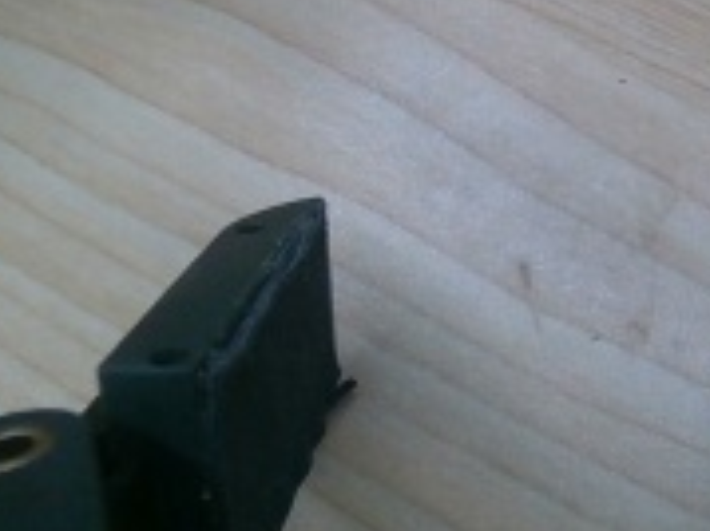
Of the pair pixel (696, 358) and pixel (204, 235), the one farther out is pixel (204, 235).
Pixel (696, 358) and pixel (410, 164) sit about 5 cm from each other.
Given pixel (358, 402) and pixel (49, 77), the farther one from the lens is pixel (49, 77).
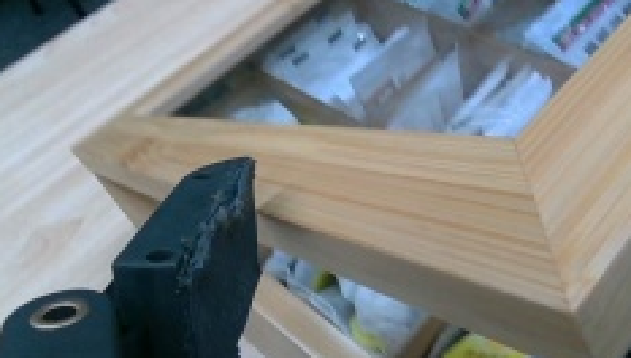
Of the pair pixel (293, 340) and pixel (231, 50), the one farther out is pixel (231, 50).
Pixel (33, 275) and pixel (231, 50) sit about 16 cm from each other.
Given pixel (291, 61) and pixel (299, 315), the farther one from the lens is pixel (291, 61).
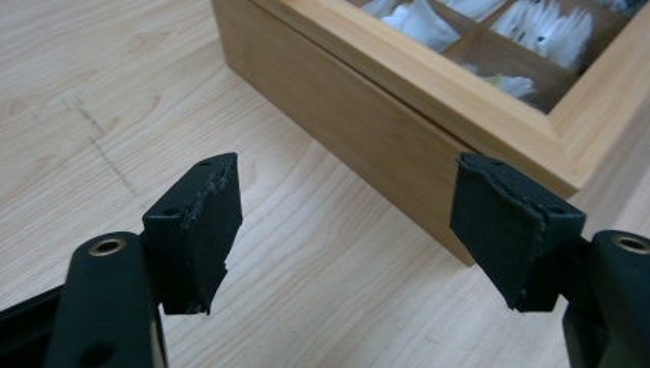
Of the pair pixel (495, 269) and pixel (282, 88), the one farther out is pixel (282, 88).
Pixel (282, 88) and pixel (376, 164) sit about 8 cm from each other.
Given pixel (474, 278) and pixel (586, 266), the farther one from the lens is pixel (474, 278).
